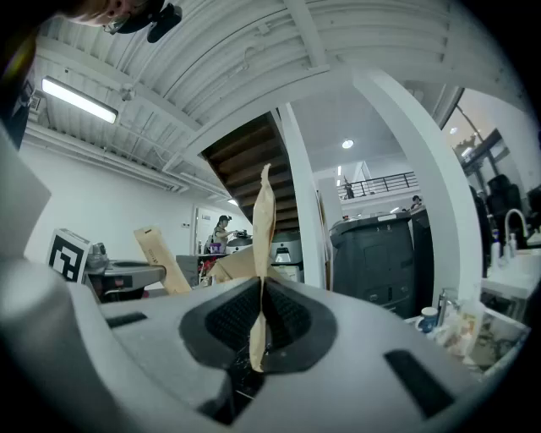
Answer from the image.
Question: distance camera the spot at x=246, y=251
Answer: 103.8 centimeters

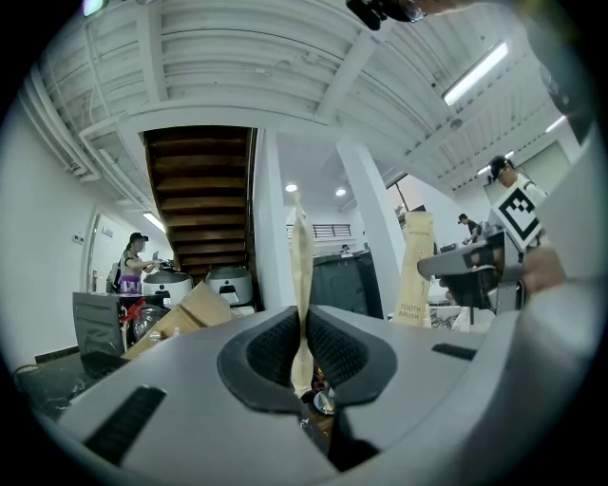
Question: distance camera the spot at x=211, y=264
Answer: 222.5 centimeters

